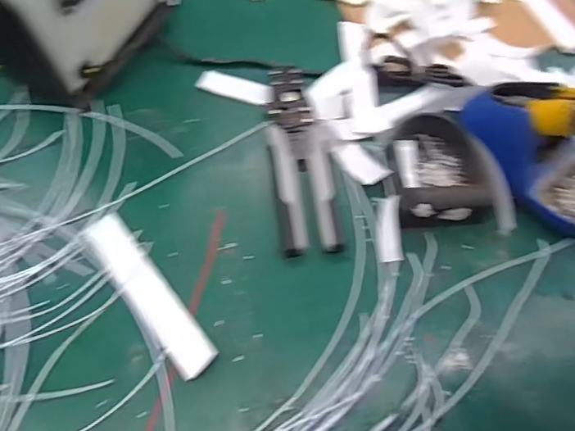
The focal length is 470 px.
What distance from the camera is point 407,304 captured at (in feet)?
1.215

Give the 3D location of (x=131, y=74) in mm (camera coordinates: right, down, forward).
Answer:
(-154, -140, 465)

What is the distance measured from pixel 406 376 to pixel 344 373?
1.80 inches

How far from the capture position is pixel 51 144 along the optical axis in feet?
1.389

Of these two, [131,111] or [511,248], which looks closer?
[511,248]

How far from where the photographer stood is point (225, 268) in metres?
0.377

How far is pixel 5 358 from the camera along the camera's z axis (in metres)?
0.334

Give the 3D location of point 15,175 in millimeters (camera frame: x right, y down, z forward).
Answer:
(-233, -34, 402)

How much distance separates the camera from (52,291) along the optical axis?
1.172 ft

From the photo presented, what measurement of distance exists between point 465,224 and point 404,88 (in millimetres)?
156

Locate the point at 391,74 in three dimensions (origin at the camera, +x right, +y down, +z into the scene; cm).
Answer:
(10.5, -14.2, 47.2)

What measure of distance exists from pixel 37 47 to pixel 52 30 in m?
0.024

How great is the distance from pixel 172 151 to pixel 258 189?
0.264 feet

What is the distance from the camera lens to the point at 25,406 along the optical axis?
12.75 inches

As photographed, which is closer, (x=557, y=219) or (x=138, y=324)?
(x=138, y=324)

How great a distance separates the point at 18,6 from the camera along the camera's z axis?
34.9 centimetres

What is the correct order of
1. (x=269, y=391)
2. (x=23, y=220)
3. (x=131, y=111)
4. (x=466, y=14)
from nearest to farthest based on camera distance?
1. (x=269, y=391)
2. (x=23, y=220)
3. (x=131, y=111)
4. (x=466, y=14)

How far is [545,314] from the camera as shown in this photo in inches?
14.65

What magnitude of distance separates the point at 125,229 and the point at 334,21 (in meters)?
0.310

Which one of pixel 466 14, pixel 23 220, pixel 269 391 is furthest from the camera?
pixel 466 14

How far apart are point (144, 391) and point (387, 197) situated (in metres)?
0.246

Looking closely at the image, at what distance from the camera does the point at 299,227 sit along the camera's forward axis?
0.384m

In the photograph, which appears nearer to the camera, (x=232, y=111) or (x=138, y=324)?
(x=138, y=324)
